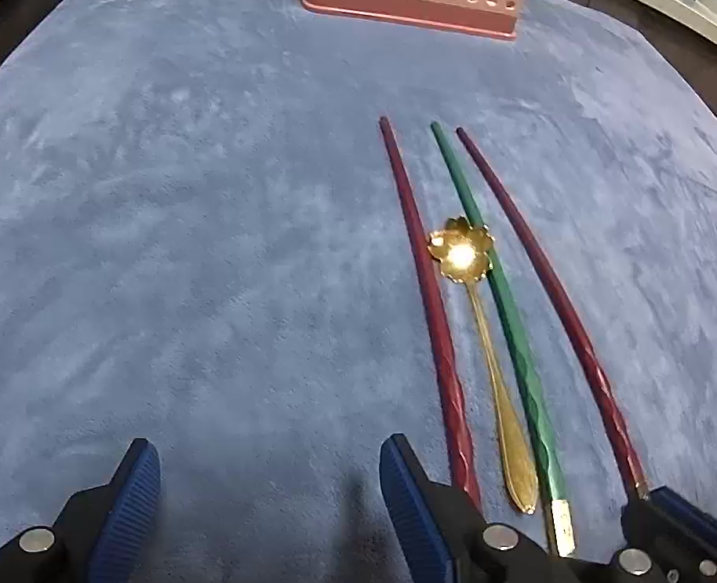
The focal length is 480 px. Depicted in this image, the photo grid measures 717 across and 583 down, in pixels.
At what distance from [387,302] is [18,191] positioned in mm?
180

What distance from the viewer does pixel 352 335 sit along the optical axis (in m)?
0.17

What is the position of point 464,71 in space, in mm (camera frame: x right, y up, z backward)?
(80, 153, -310)

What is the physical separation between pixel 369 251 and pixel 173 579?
0.468 ft

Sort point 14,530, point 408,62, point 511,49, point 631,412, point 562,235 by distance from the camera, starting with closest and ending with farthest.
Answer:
point 14,530 < point 631,412 < point 562,235 < point 408,62 < point 511,49

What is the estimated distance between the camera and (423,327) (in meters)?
0.18

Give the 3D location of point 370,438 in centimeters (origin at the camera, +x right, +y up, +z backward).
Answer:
(0.5, -4.8, -15.5)

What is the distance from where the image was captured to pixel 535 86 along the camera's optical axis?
321 millimetres

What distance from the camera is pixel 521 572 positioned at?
68mm

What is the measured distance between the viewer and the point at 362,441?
0.15 metres

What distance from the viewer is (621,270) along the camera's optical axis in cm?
22.6

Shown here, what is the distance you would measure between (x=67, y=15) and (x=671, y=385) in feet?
1.58

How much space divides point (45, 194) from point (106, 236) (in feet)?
0.15

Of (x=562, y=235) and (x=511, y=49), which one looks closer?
(x=562, y=235)

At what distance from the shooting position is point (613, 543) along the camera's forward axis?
0.479 ft

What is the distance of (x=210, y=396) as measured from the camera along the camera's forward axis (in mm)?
152

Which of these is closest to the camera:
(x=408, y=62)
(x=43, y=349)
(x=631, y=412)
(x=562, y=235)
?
(x=43, y=349)

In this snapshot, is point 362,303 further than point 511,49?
No

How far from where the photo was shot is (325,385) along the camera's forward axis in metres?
0.16

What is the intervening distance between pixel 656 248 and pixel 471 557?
24.2 cm

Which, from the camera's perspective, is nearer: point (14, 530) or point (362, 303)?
point (14, 530)

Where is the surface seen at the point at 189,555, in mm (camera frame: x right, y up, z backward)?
(-48, -79, -122)

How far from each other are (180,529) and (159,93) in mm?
228
